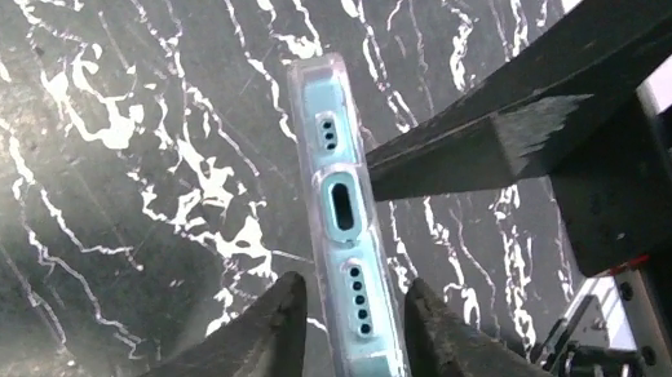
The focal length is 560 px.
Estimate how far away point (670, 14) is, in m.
0.119
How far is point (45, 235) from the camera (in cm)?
22.2
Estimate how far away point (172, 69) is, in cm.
26.7
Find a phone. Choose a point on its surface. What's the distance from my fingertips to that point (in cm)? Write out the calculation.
Where the fingertips would meet: pixel (353, 286), depth ≈ 14.9 cm
Phone: pixel (362, 318), depth ≈ 11.5 cm
Forward = object depth - fingertip depth = 11.5 - 14.9 = -3.4 cm
Right of the fingertips ≈ 0.2 cm
Down from the fingertips ≈ 0.3 cm
Distance = sqrt(forward^2 + right^2 + down^2) = sqrt((-3.4)^2 + 0.2^2 + 0.3^2) = 3.4 cm
